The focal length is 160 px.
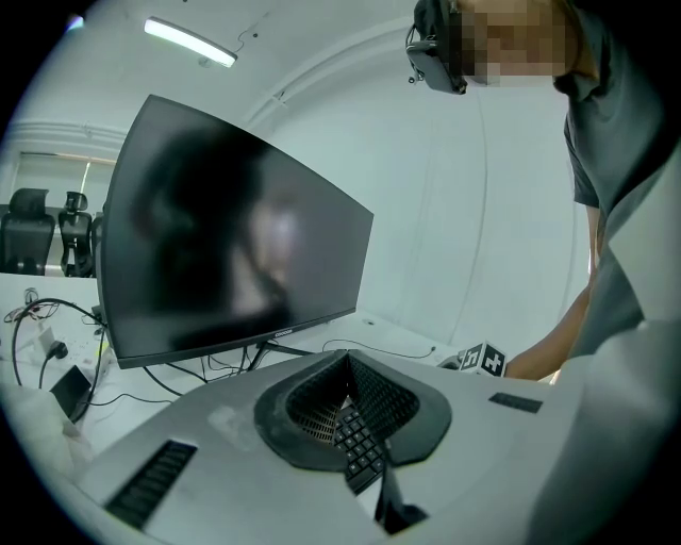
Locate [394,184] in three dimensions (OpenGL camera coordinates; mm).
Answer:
(309, 524, -868)

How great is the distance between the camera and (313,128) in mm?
1405

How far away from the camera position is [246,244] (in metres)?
0.230

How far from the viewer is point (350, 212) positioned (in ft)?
1.393

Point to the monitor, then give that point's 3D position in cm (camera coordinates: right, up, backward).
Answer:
[223,234], at (-17.2, 5.4, -19.9)

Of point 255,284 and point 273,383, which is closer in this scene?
point 273,383

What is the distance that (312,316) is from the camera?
1.314 feet

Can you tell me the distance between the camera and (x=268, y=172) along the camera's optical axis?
8.87 inches

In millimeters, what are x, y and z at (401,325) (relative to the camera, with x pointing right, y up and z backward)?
(308, -277, -785)

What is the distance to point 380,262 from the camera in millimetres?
890

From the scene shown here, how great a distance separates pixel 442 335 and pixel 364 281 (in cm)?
50.5

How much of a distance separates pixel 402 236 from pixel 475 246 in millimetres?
362

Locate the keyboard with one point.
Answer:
(362,452)

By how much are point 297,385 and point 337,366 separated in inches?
1.33

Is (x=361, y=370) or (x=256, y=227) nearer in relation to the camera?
(x=361, y=370)

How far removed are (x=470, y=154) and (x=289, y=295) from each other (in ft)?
3.548

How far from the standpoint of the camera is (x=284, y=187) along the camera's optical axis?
257mm

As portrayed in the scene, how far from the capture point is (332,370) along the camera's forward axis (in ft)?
0.283

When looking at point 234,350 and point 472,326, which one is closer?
point 234,350
